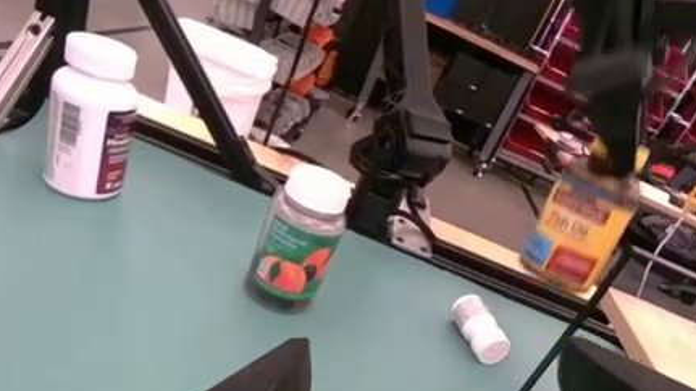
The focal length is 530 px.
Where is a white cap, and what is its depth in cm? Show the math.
Position in the image: (99, 55)
Endpoints: (95, 76), (105, 37)
Size in the image = sqrt((105 - 95)**2 + (76 - 37)**2) = 40 px
Physical size ~ 3.4 cm
Distance = focal length * physical size / size in the image = 530 * 3.4 / 40 = 45.0 cm
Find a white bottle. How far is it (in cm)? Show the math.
Position in the image: (92, 118)
Endpoints: (86, 198), (99, 35)
Size in the image = sqrt((99 - 86)**2 + (198 - 35)**2) = 164 px
Physical size ~ 13.5 cm
Distance = focal length * physical size / size in the image = 530 * 13.5 / 164 = 43.6 cm
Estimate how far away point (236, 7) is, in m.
2.454
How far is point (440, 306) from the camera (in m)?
0.554
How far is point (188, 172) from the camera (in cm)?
56.7
